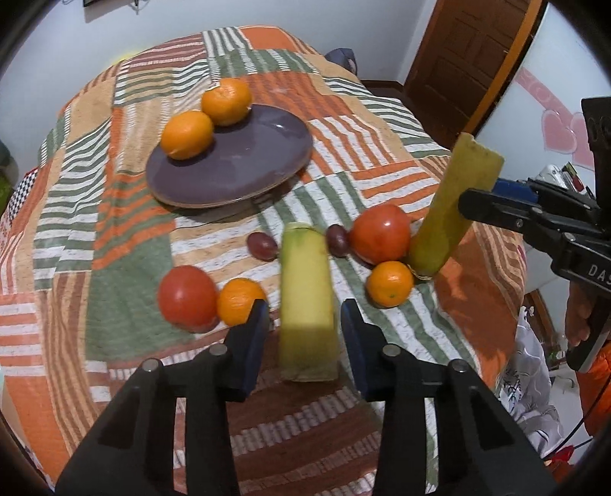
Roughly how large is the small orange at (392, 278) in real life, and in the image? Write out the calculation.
Actual size ≈ 3.5 cm
Opposite edges: (377, 304), (402, 263)
Size in the image = √((402 - 377)² + (304 - 263)²) = 48 px
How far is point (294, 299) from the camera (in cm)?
14.7
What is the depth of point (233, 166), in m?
0.231
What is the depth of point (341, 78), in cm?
40.6
